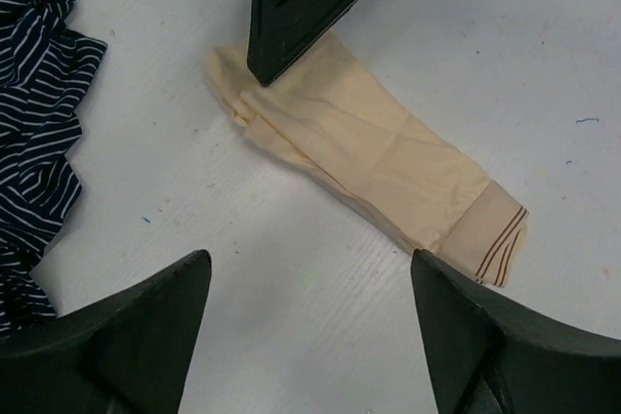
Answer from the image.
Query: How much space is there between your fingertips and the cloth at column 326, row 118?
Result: approximately 16.6 cm
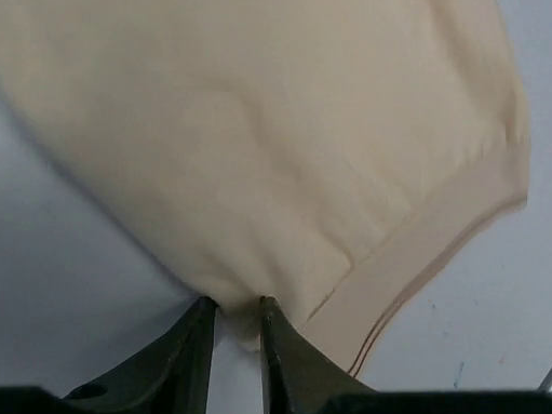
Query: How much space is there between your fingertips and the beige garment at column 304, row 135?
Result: approximately 6.3 cm
